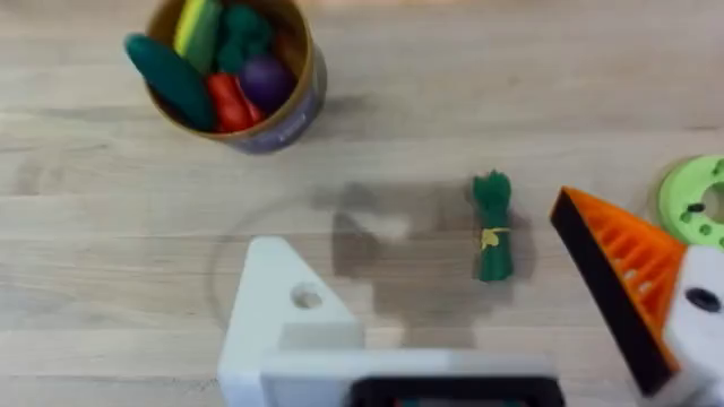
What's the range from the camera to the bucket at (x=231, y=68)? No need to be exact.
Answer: around 39 centimeters
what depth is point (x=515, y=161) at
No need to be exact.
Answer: around 42 centimeters
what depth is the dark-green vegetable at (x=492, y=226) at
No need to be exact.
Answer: around 39 centimeters
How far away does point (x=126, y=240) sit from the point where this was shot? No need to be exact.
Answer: around 44 centimeters
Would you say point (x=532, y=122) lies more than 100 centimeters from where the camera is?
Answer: no
